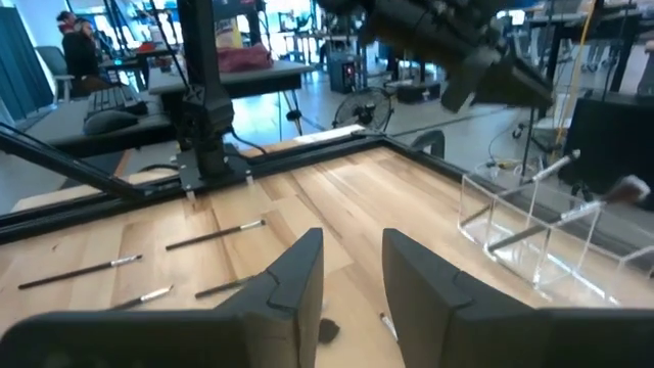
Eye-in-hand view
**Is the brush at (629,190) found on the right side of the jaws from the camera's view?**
Yes.

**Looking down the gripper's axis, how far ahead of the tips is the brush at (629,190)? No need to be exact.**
18 centimeters.

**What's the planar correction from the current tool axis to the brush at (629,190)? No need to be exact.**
Right: 27 centimeters / down: 5 centimeters.

